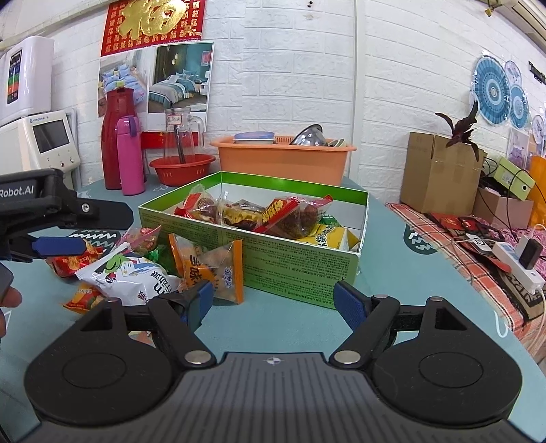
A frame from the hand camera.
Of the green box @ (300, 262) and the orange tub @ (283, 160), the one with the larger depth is the orange tub.
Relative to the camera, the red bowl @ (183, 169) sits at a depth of 58 cm.
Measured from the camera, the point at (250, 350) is 19 cm away.
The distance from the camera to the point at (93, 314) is 7 cm.
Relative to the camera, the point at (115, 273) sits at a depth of 20 cm.
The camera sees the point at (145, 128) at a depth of 66 cm.
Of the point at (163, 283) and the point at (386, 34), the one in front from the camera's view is the point at (163, 283).
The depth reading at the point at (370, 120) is 71 cm.
